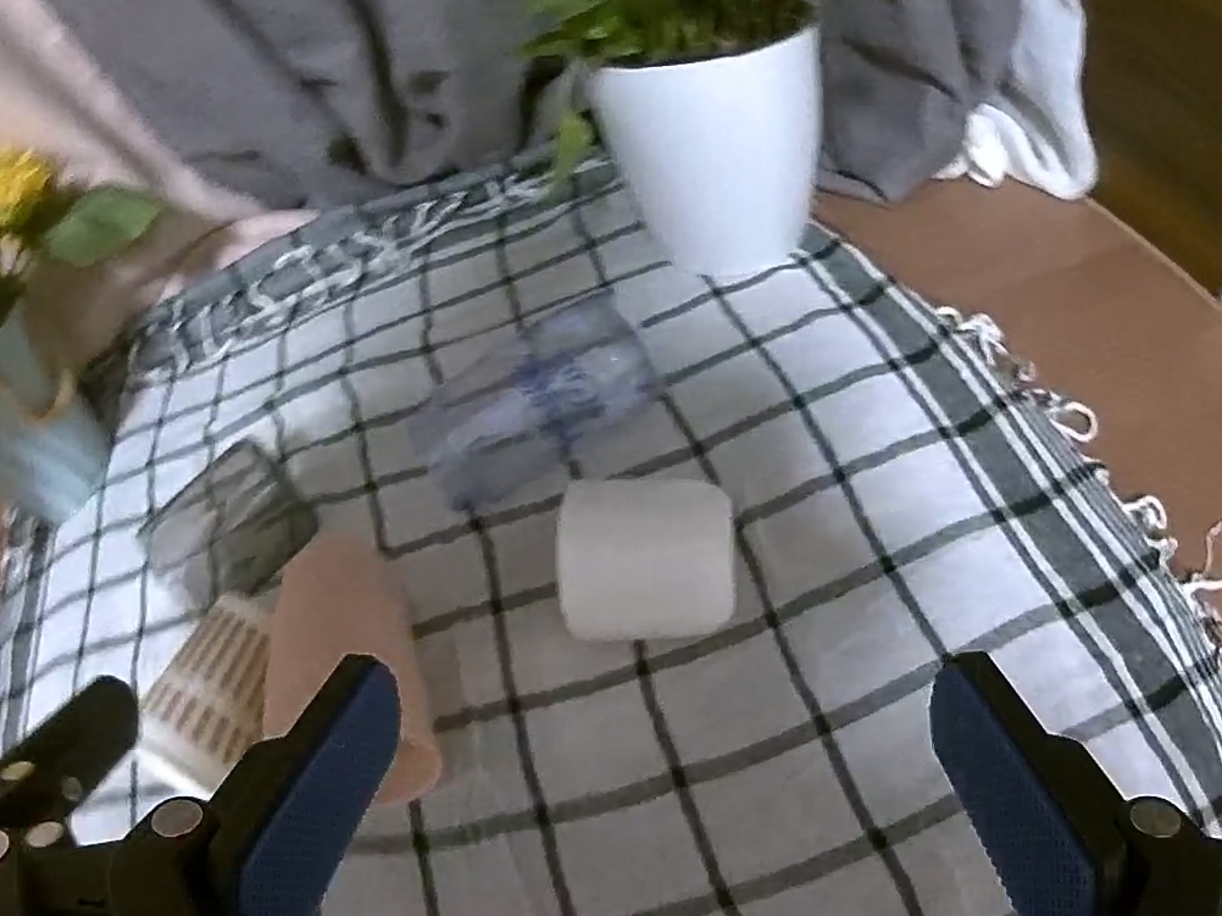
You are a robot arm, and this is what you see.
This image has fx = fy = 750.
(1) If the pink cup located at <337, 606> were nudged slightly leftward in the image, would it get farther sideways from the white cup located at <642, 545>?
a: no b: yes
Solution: b
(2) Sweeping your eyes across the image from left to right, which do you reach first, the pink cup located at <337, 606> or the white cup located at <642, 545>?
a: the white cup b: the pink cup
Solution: b
